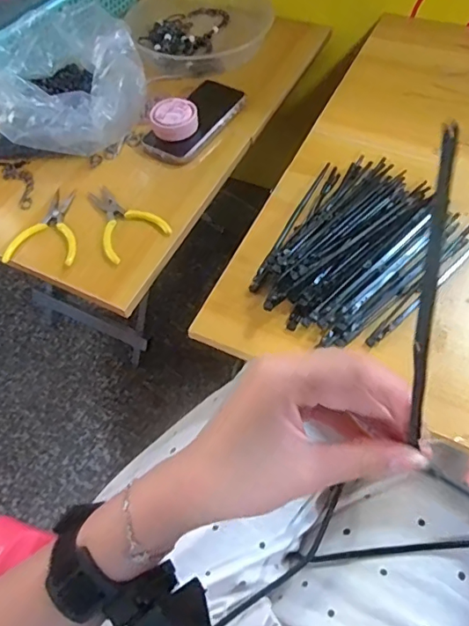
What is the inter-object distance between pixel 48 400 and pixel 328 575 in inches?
28.26

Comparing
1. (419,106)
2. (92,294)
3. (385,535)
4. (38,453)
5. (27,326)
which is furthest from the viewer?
(27,326)

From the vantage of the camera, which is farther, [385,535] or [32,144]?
[32,144]

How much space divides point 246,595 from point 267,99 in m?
0.58

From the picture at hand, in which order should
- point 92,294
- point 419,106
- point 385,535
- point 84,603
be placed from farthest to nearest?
1. point 419,106
2. point 92,294
3. point 385,535
4. point 84,603

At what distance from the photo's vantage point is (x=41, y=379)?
1026mm

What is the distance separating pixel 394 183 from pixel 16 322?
864 mm

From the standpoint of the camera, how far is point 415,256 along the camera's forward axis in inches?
19.10

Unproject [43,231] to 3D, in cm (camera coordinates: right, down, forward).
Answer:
(-22.0, -9.5, 57.7)

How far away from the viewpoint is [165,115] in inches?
24.64

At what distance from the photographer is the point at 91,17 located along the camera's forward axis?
2.157ft

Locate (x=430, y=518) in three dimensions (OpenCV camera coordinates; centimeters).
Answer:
(16.1, 16.7, 43.7)

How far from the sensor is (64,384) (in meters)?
1.02

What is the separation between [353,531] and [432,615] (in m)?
0.08

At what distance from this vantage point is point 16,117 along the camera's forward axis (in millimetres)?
604

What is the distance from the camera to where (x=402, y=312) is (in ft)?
1.50

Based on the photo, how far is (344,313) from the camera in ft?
1.49

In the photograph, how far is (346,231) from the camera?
48.7 centimetres

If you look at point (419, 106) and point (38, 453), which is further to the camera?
point (38, 453)

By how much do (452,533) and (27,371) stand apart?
0.85 m

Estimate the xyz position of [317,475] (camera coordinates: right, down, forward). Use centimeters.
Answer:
(4.0, 7.8, 25.4)

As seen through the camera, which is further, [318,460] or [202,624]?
[202,624]

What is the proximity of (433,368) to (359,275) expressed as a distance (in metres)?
0.10
